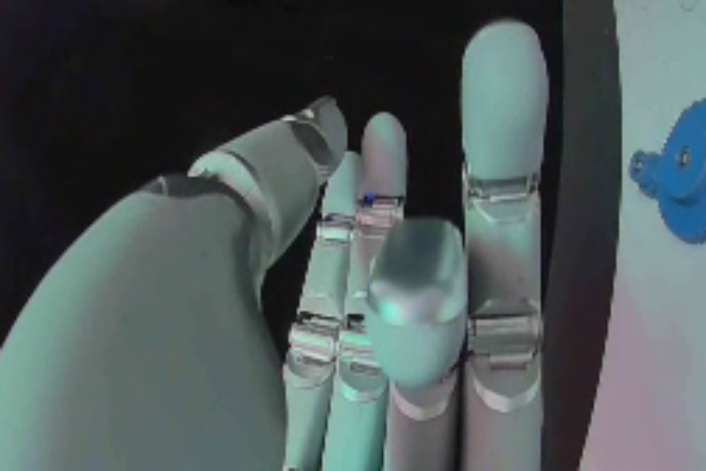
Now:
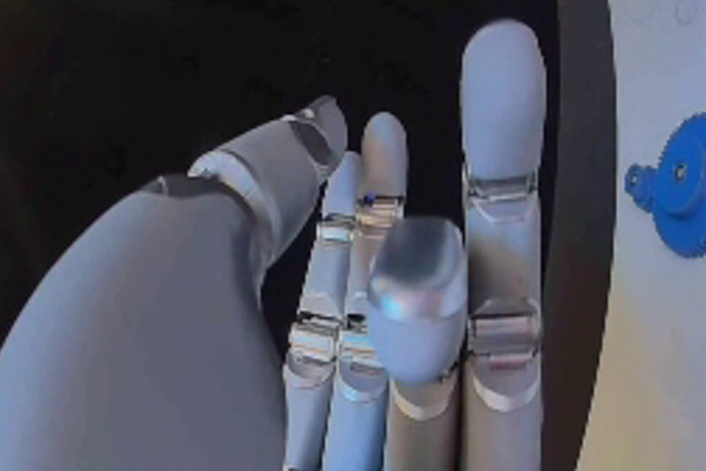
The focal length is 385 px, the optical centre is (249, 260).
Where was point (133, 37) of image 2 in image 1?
[135, 34]
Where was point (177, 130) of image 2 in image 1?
[182, 128]
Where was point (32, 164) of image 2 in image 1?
[35, 161]
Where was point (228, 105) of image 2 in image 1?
[231, 99]
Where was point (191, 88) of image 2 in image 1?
[194, 83]
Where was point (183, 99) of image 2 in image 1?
[186, 94]
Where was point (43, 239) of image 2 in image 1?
[47, 236]
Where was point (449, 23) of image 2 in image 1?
[451, 21]
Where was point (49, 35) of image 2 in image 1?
[51, 32]
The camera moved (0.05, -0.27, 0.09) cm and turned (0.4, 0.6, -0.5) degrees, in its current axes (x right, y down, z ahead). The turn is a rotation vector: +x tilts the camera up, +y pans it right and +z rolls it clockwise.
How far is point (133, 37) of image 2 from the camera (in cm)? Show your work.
Same point in image 1: (135, 34)
Lens distortion: too large to triangulate
Estimated depth ≈ 69.3 cm
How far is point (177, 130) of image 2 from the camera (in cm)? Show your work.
Same point in image 1: (182, 128)
Lens distortion: too large to triangulate
Estimated depth ≈ 63.2 cm
